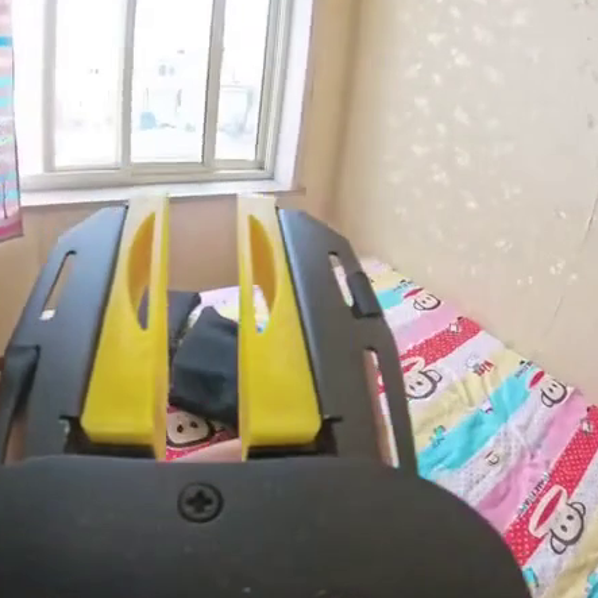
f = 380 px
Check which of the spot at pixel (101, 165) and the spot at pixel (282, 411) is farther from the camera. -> Between the spot at pixel (101, 165) and the spot at pixel (282, 411), the greater distance from the camera belongs to the spot at pixel (101, 165).
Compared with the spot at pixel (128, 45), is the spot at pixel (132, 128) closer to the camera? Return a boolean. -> false
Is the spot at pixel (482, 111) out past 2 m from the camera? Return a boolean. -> false
